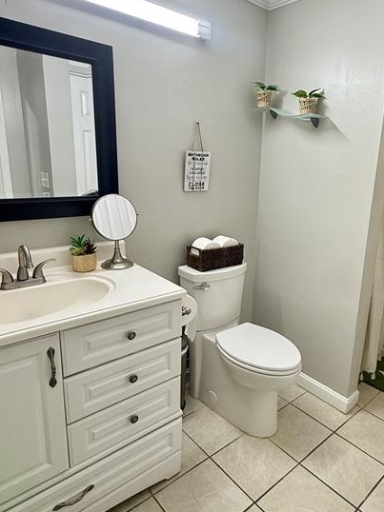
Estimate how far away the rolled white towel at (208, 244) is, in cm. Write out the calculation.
Edges: (192, 243), (222, 243)
Real size ≈ 16.6 cm
Size in pixels = 222 − 192 = 30 px
Focal length ≈ 350 px
Depth = focal length × real size / size in pixels = 350 × 16.6 / 30 = 193.7 cm
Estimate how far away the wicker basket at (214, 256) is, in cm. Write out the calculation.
Edges: (186, 258), (243, 256)
Real size ≈ 32.1 cm
Size in pixels = √((243 − 186)² + (258 − 256)²) = 57 px
Depth = focal length × real size / size in pixels = 350 × 32.1 / 57 = 197.1 cm
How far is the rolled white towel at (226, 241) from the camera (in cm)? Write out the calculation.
Edges: (213, 238), (238, 244)
Real size ≈ 14.5 cm
Size in pixels = √((238 − 213)² + (244 − 238)²) = 26 px
Depth = focal length × real size / size in pixels = 350 × 14.5 / 26 = 195.2 cm
